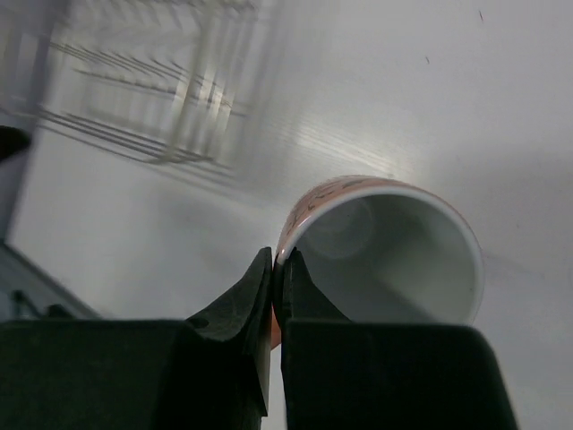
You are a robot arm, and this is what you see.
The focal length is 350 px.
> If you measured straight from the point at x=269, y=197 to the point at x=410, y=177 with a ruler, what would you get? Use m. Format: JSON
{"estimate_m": 0.144}
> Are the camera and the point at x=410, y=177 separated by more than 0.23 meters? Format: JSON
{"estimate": true}
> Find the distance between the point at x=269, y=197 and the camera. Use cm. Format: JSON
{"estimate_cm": 37.5}
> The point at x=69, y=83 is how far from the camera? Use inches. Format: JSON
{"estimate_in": 19.5}
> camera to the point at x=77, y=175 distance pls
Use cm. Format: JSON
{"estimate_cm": 48.8}
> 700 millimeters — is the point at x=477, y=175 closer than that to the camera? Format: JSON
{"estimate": true}
